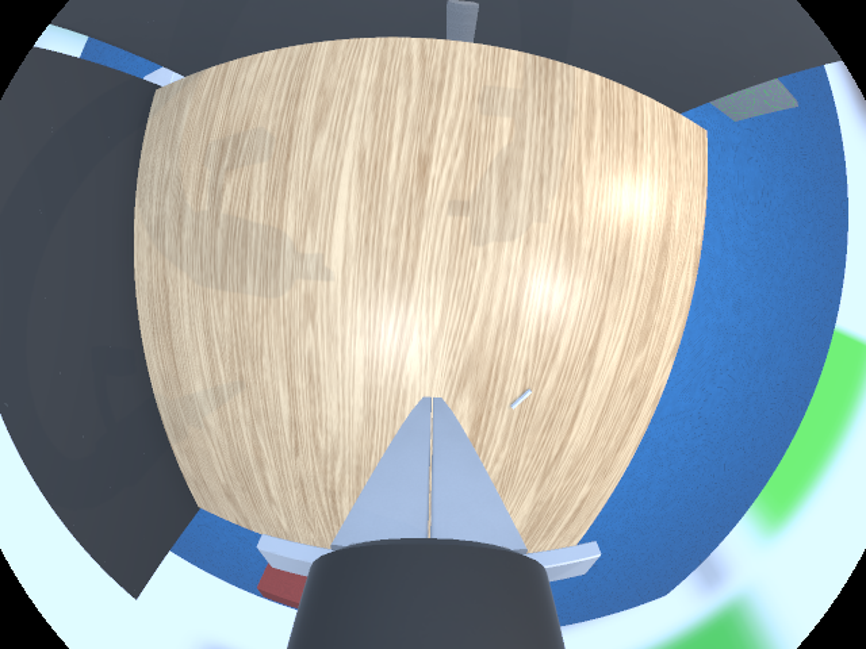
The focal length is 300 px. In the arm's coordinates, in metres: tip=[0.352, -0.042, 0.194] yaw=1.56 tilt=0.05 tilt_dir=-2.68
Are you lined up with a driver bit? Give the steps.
Driver bit: pixel (520, 399)
Going straight down, the gripper lands at: (438, 309)
Error right in the image: about 0.110 m
Error up in the image: about -0.116 m
Image right, in the arm's axes = (cos(yaw), sin(yaw)) = (cos(1.56), sin(1.56)) = (0.011, 1.000)
Image up, in the arm's axes = (-sin(yaw), cos(yaw)) = (-1.000, 0.011)
Move = error right * image right + error up * image up = 0.110 * (0.011, 1.000) + (-0.116) * (-1.000, 0.011) = (0.117, 0.109) m
Target = tip + move = (0.352, -0.042) + (0.117, 0.109) = (0.469, 0.067) m
Distance to move = sqrt(0.117^2 + 0.109^2) = 0.160 m
Lined up (within 0.02 m)? 0.160 >= 0.02, so no
